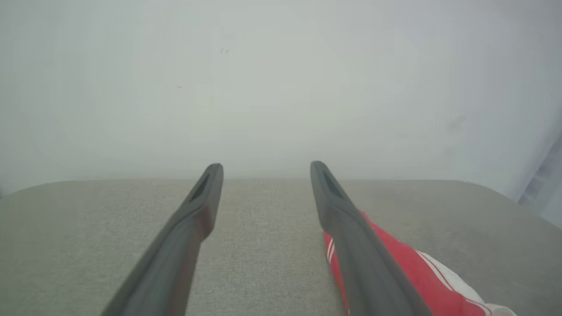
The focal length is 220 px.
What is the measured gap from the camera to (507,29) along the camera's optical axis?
0.608m

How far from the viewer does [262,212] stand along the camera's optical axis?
368mm

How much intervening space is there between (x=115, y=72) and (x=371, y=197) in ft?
2.078

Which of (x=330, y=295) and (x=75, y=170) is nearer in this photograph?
(x=330, y=295)

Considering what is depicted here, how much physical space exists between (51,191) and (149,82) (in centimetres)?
29.6

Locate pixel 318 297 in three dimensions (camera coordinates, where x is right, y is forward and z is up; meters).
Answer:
(0.042, 0.246, -0.155)

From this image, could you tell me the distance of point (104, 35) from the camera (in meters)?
0.456

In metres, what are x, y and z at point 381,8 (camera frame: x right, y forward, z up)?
(0.252, 0.535, 0.374)

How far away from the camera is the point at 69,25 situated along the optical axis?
435 millimetres

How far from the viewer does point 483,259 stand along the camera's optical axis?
318mm

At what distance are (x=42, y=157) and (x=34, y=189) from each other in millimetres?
242

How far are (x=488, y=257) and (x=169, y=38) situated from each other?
2.365 ft

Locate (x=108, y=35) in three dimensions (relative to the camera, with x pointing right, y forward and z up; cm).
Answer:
(-38.2, 45.8, 27.0)

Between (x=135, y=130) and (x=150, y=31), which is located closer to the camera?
(x=150, y=31)

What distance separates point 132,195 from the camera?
15.08 inches

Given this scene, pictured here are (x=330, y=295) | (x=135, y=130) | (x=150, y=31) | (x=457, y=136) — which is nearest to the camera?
(x=330, y=295)

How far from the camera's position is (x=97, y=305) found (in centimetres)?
21.0

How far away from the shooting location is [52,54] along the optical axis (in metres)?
0.452

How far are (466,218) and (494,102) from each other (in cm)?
55.2

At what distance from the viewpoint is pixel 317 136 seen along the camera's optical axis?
64.3 cm

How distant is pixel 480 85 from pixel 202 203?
917 mm

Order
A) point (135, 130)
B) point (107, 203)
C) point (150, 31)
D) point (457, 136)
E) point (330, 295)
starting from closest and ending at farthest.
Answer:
point (330, 295) < point (107, 203) < point (150, 31) < point (135, 130) < point (457, 136)

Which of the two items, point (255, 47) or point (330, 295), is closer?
point (330, 295)
